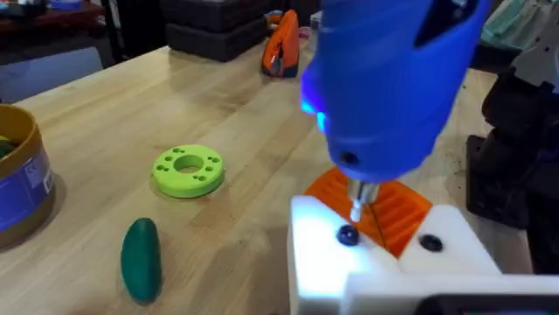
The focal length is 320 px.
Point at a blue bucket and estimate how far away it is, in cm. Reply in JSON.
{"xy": [19, 187], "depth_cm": 29.3}
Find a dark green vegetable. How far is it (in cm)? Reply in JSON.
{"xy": [141, 256], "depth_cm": 28.7}
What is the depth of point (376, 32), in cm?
10.3
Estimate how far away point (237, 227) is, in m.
0.360
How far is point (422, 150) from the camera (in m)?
0.133
